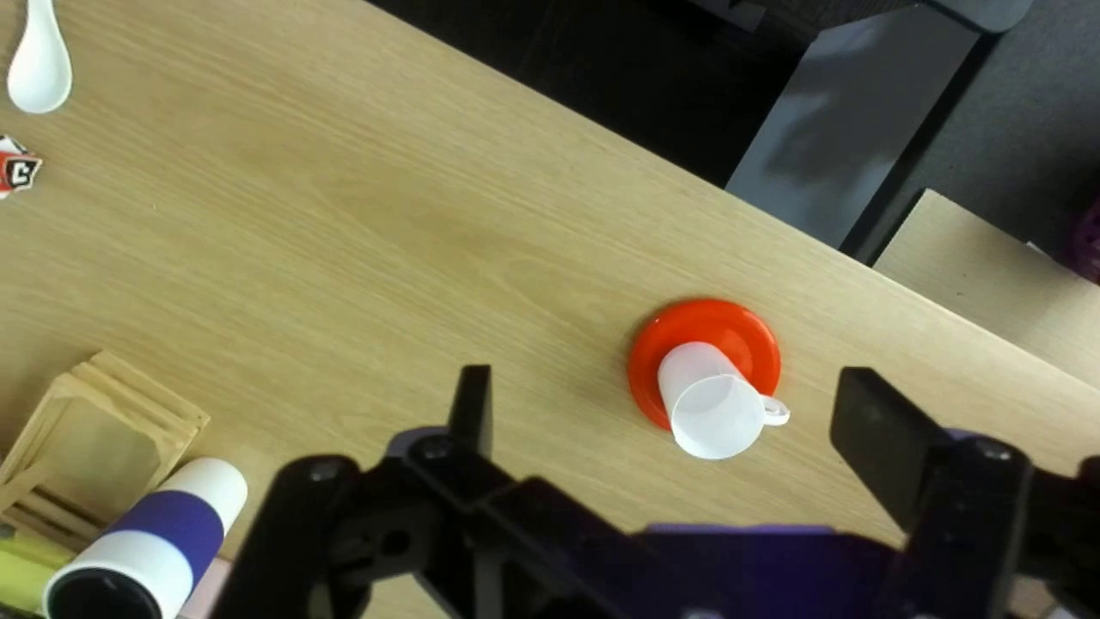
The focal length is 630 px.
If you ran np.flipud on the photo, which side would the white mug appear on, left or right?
right
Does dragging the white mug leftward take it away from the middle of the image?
no
